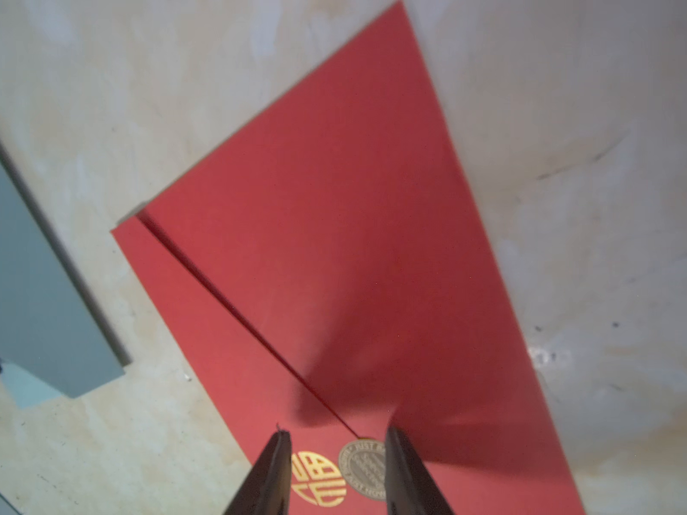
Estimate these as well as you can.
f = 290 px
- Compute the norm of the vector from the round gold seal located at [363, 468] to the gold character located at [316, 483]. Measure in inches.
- I get 0.9 in.
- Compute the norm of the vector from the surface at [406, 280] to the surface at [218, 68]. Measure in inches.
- I get 2.8 in.
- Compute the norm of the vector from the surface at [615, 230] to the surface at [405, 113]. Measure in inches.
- I get 2.0 in.
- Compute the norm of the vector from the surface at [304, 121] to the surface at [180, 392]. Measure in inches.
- I get 4.3 in.
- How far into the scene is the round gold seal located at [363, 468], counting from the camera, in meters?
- Looks like 0.097 m.
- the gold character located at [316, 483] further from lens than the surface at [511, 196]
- Yep
